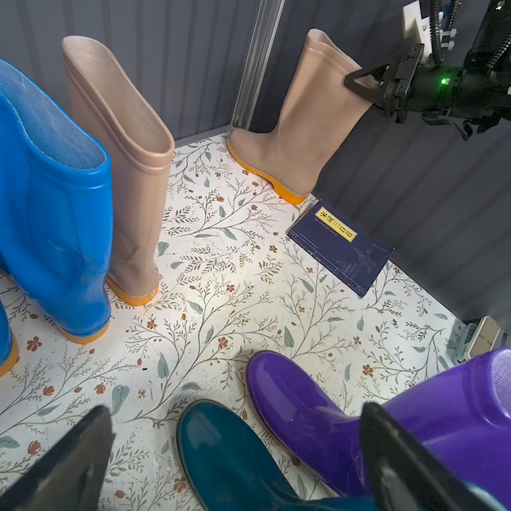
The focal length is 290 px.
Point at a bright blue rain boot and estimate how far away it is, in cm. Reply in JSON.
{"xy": [33, 165], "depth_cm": 18.4}
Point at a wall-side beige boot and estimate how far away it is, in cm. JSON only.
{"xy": [110, 109], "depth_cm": 22.4}
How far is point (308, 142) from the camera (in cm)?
55.6
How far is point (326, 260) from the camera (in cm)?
56.4
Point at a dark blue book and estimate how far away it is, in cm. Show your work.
Pixel: (348, 252)
Opposite edges: (305, 213), (378, 274)
Apparent size = sqrt((378 - 305)^2 + (274 - 213)^2) = 95 px
Real size ≈ 18.5 cm
Depth = focal length * real size / apparent size = 290 * 18.5 / 95 = 56.5 cm
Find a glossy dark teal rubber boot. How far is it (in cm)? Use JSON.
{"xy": [235, 476], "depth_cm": 28.0}
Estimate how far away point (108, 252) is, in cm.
25.5
